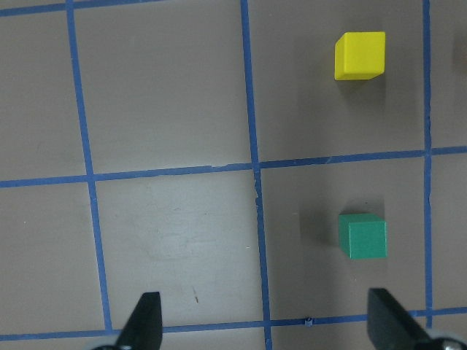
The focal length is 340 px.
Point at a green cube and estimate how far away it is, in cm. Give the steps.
Location: (362, 231)
Edges: (339, 236), (386, 235)
Apparent span = sqrt((386 - 339)**2 + (236 - 235)**2) = 47 px
Actual span ~ 6.2 cm
Depth = focal length * actual span / apparent span = 340 * 6.2 / 47 = 44.9 cm
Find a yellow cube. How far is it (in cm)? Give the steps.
Location: (360, 50)
Edges: (335, 56), (384, 56)
Apparent span = 384 - 335 = 49 px
Actual span ~ 6.1 cm
Depth = focal length * actual span / apparent span = 340 * 6.1 / 49 = 42.3 cm
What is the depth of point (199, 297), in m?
0.508
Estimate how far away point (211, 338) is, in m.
0.515
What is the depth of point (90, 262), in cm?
50.5
